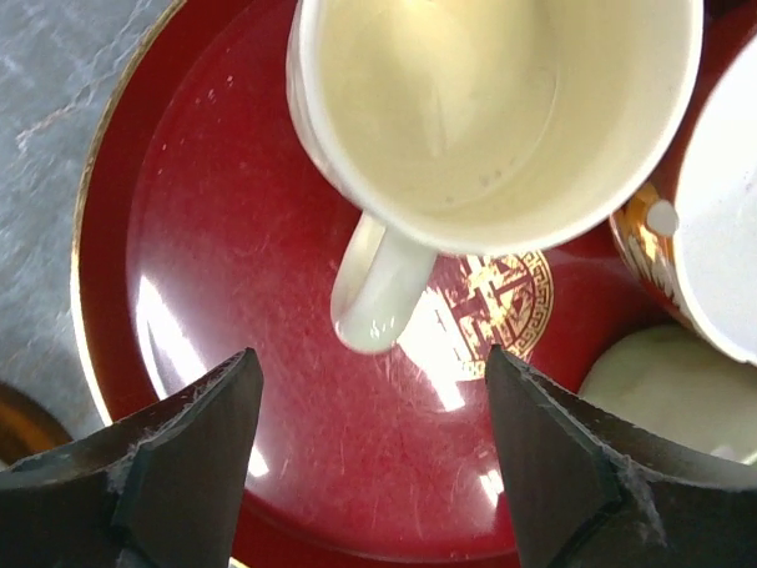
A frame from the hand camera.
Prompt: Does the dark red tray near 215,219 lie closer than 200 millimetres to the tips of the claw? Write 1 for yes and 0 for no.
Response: 1

